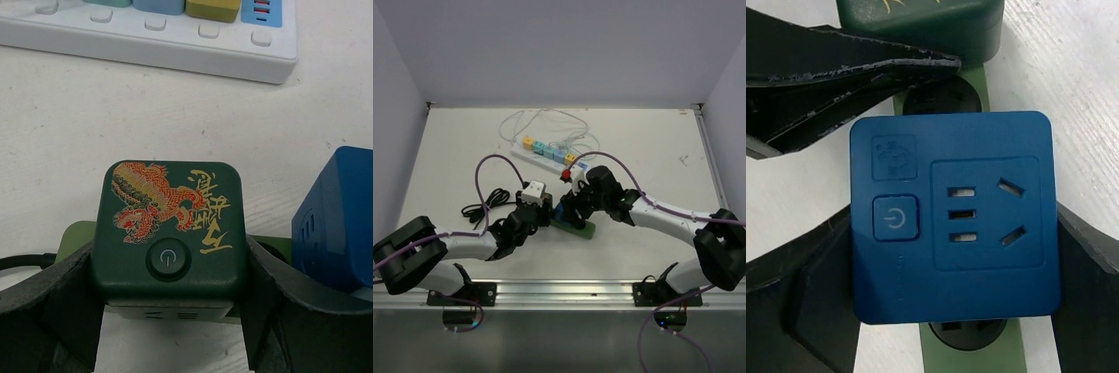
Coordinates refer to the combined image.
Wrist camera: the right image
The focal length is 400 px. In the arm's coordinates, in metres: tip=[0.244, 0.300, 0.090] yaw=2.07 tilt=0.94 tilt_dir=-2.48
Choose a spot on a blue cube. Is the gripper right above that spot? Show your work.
Blue cube: at (955, 214)
Spot straight below the gripper: (956, 206)
Offset right in the image: about 0.008 m
Offset up in the image: about 0.000 m
Image right, in the arm's axes = (cos(yaw), sin(yaw)) = (cos(2.07), sin(2.07)) = (-0.479, 0.878)
Image up, in the arm's axes = (-sin(yaw), cos(yaw)) = (-0.878, -0.479)
Move = offset right * image right + offset up * image up = 0.008 * (-0.479, 0.878) + 0.000 * (-0.878, -0.479) = (-0.004, 0.007) m
Target = tip + move = (0.244, 0.300) + (-0.004, 0.007) = (0.240, 0.307) m
Distance to move = sqrt((-0.004)^2 + 0.007^2) = 0.008 m
Lined up (within 0.02 m)? 0.008 < 0.02, so yes
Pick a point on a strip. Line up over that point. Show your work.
Strip: at (978, 370)
Spot straight below the gripper: (956, 206)
Offset right in the image: about 0.007 m
Offset up in the image: about -0.063 m
Image right, in the arm's axes = (cos(yaw), sin(yaw)) = (cos(2.07), sin(2.07)) = (-0.479, 0.878)
Image up, in the arm's axes = (-sin(yaw), cos(yaw)) = (-0.878, -0.479)
Move = offset right * image right + offset up * image up = 0.007 * (-0.479, 0.878) + (-0.063) * (-0.878, -0.479) = (0.052, 0.036) m
Target = tip + move = (0.244, 0.300) + (0.052, 0.036) = (0.296, 0.336) m
Distance to move = sqrt(0.052^2 + 0.036^2) = 0.063 m
Lined up before moving (within 0.02 m)? 0.063 >= 0.02, so no
